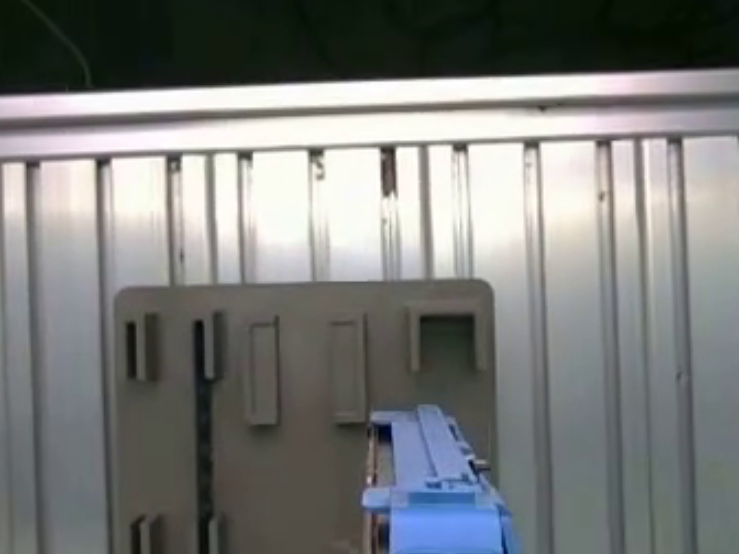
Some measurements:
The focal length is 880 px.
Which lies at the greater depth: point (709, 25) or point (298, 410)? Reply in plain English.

It's point (709, 25).

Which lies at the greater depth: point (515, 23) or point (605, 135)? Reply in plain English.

It's point (515, 23).

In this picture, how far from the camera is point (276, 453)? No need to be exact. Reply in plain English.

Roughly 47 cm.

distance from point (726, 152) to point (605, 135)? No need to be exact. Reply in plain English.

Somewhere around 7 cm.

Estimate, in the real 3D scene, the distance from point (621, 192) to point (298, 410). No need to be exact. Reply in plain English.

~21 cm

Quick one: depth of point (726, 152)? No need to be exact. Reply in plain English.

Approximately 48 cm.

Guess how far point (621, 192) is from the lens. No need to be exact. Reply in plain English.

That's 48 cm.

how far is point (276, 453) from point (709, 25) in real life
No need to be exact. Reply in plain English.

Close to 111 cm.

